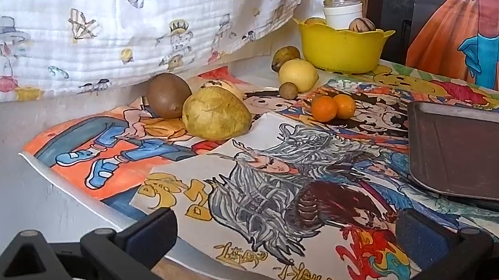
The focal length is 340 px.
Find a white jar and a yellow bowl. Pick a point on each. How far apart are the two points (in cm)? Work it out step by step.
White jar: at (341, 12), depth ≈ 66.3 cm
Yellow bowl: at (333, 50), depth ≈ 67.0 cm
Offset across the image ≈ 8.0 cm
Depth offset = 67.0 - 66.3 = 0.7 cm
Distance = sqrt(offset across the image^2 + depth offset^2) = sqrt(8.0^2 + 0.7^2) = 8.0 cm
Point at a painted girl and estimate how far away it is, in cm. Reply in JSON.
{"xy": [487, 37], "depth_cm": 90.0}
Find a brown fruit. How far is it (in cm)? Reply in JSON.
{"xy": [169, 89], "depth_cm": 38.3}
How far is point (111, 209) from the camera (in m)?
0.217
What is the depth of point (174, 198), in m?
0.219
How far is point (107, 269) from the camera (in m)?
0.071
